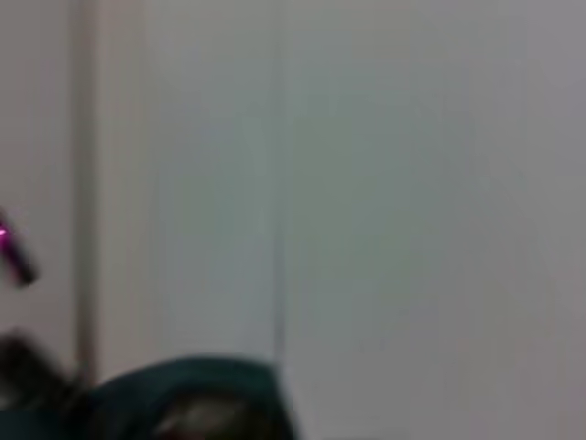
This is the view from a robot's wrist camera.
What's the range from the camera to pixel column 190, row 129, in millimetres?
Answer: 771 mm.
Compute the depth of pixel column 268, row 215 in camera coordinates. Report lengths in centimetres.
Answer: 62.9 cm.
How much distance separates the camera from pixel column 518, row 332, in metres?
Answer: 0.399 m.
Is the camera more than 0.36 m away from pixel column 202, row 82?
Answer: Yes.
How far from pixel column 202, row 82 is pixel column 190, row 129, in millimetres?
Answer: 70 mm.
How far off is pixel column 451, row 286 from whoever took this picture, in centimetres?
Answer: 44.0 cm.
